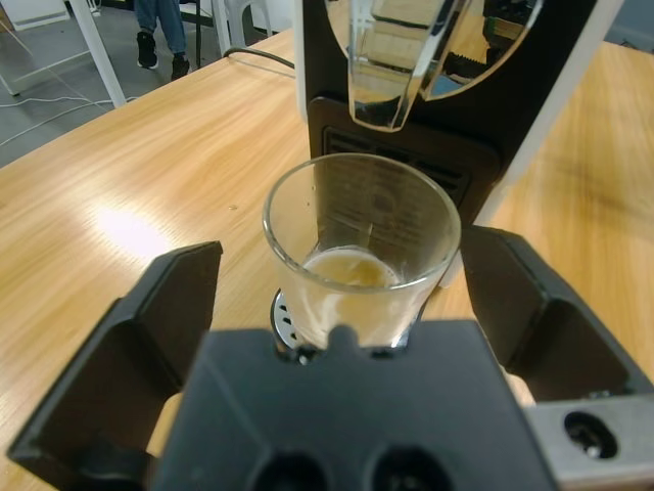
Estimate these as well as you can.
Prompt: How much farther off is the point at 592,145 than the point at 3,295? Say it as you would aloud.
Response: six inches

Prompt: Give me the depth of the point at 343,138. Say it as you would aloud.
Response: five inches

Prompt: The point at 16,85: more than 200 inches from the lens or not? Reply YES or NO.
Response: NO

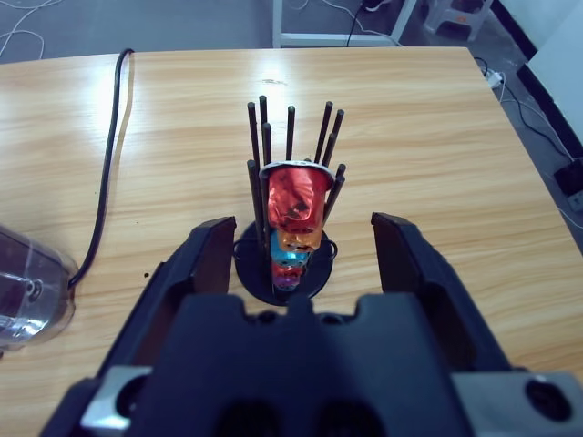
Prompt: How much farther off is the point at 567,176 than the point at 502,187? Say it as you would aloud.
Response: thirty-six inches

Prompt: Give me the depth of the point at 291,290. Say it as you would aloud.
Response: eleven inches

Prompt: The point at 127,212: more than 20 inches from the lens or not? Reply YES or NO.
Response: NO

